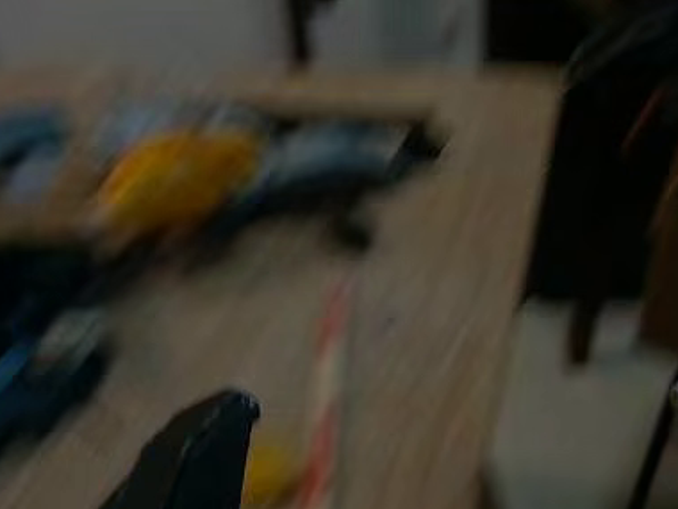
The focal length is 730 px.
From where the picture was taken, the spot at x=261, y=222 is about 42.4 cm away.
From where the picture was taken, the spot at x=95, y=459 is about 27.9 cm away.
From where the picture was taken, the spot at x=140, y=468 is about 8.2 cm away.
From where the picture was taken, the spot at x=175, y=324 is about 34.8 cm away.
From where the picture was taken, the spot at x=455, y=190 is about 43.3 cm away.
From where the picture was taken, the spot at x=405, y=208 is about 42.3 cm away.
